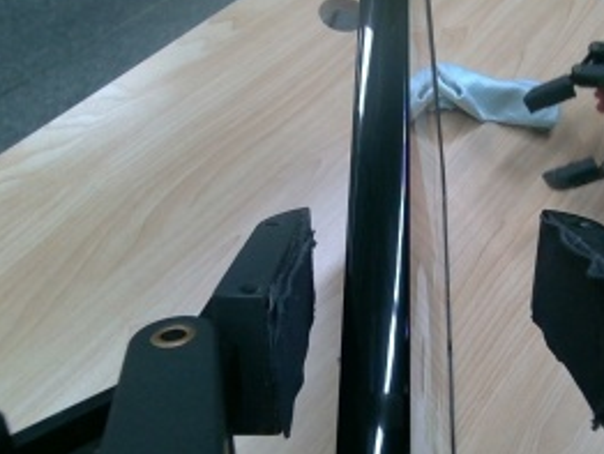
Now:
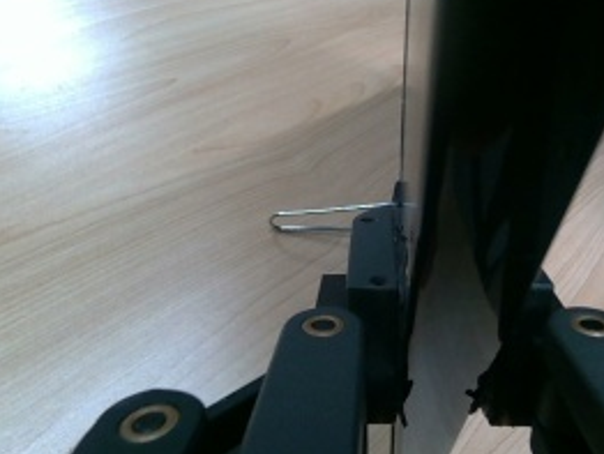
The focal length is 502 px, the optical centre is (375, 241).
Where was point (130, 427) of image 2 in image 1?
on the gripper
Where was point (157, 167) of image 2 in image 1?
hidden
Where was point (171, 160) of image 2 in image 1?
hidden
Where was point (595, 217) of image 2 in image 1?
hidden
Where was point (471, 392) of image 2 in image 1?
on the gripper
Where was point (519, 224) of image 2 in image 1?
on the gripper
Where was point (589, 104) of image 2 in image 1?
on the gripper
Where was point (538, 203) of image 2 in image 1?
on the gripper
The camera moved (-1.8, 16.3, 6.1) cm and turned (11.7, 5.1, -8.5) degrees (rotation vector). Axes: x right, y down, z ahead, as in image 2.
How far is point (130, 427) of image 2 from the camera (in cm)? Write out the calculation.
Match in image 1: it moves with the camera, so can't triangulate
Estimated depth ≈ 5.9 cm
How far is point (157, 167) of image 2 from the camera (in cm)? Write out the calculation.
Match in image 1: hidden, so can't triangulate
Estimated depth ≈ 28.3 cm
